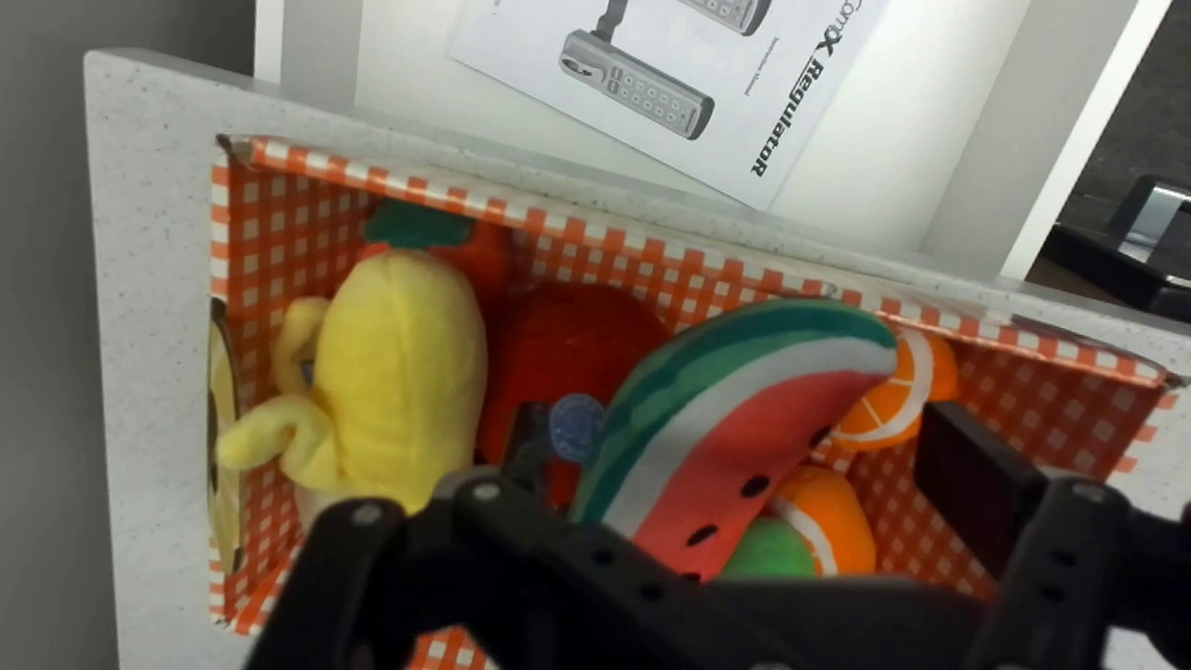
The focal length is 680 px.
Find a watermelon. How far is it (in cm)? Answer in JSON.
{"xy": [731, 436], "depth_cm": 16.4}
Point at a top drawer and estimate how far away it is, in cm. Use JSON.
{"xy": [911, 139], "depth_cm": 41.1}
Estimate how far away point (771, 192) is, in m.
0.425
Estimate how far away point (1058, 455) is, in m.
0.210
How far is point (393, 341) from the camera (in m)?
0.191
